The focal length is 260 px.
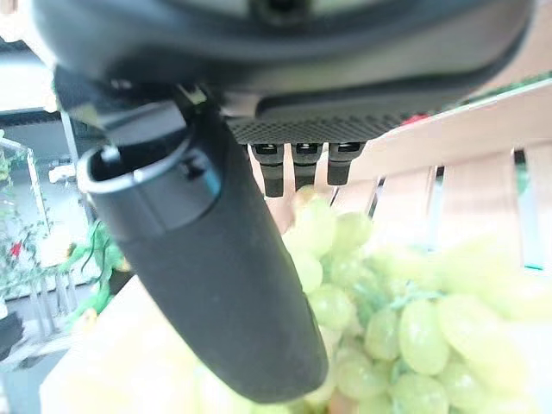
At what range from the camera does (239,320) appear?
2.71 inches

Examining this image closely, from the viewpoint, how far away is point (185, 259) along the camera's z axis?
6.1 cm

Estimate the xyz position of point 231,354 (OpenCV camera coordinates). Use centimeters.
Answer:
(-1.3, 4.0, 7.4)

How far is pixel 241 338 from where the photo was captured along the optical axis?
0.234ft

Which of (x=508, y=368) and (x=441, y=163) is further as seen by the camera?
(x=441, y=163)

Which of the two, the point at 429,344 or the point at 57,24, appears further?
the point at 429,344

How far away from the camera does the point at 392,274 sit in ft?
0.344

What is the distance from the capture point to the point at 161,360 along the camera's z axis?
3.60 inches

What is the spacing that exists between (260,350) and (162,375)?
0.042 meters

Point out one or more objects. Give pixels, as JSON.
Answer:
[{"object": "grapes", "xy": [413, 328]}]

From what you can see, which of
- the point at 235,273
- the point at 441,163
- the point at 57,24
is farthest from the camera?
the point at 441,163

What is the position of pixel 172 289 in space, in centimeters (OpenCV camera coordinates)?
(-2.6, 1.9, 6.4)

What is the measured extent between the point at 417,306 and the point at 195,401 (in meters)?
0.083

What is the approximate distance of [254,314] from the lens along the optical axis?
0.069 m

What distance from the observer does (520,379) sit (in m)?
0.085

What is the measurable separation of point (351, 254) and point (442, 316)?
0.117 ft

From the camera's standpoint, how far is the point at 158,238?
5.7cm
